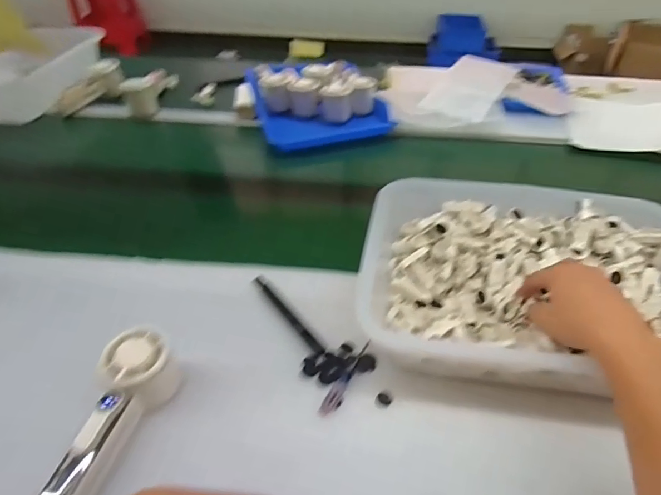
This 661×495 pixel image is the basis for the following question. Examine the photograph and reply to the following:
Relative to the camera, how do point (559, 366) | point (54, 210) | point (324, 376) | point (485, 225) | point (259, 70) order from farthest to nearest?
point (259, 70)
point (54, 210)
point (485, 225)
point (324, 376)
point (559, 366)

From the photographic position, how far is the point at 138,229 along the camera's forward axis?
2.750ft

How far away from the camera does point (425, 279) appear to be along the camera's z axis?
0.49 metres

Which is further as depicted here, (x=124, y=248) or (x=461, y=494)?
(x=124, y=248)

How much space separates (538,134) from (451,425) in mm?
590

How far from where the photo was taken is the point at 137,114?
0.91 metres

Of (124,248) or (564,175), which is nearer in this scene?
(124,248)

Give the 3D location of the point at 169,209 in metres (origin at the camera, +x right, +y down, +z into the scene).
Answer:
(-0.311, -0.074, 0.895)

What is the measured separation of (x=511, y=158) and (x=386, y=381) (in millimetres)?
884

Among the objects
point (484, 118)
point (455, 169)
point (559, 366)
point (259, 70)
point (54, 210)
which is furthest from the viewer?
point (455, 169)

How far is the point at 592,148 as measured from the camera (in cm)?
76.6

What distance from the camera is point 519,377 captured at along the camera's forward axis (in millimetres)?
404

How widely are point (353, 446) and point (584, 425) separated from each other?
0.697 ft

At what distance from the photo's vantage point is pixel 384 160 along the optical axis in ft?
3.84

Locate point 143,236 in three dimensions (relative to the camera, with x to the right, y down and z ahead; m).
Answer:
(-0.344, -0.021, 0.854)

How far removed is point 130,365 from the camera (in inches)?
15.81

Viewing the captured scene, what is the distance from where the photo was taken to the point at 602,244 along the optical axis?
0.47 m

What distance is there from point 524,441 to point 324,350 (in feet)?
0.69

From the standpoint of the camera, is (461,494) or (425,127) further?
(425,127)

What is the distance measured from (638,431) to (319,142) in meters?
0.67

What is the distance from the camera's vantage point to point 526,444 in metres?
0.40

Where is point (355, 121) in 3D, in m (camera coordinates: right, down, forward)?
(0.053, -0.254, 0.890)

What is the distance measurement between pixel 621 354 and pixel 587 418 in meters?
0.12
